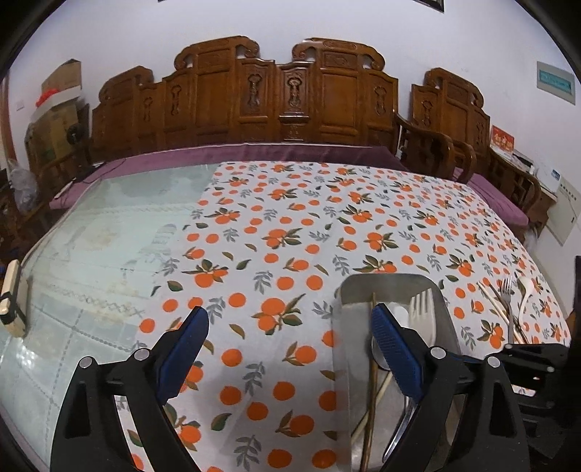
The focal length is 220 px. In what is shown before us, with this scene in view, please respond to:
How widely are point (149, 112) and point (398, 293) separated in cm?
157.3

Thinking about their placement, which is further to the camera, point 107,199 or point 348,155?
point 348,155

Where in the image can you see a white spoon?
[528,292]

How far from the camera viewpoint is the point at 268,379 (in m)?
0.192

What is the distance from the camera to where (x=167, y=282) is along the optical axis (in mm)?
273

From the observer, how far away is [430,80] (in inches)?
34.40

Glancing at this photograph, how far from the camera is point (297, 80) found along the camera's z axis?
38.10 inches

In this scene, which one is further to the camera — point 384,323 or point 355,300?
point 355,300

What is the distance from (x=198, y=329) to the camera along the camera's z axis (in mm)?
100

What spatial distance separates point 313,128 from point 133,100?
3.997 feet

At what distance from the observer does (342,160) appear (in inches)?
36.10

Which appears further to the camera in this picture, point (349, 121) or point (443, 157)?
point (349, 121)

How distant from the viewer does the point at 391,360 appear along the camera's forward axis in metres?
0.085

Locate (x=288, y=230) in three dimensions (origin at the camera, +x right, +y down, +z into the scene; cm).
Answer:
(-0.3, -2.7, 36.5)

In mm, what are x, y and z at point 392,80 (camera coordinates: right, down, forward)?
(588, -957, 919)

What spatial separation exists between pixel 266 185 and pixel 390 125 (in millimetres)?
1016

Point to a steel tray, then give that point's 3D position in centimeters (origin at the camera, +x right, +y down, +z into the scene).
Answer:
[385,285], at (11.0, 4.4, 23.9)

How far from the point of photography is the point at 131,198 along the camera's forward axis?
0.465m

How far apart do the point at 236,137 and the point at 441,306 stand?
1.236m
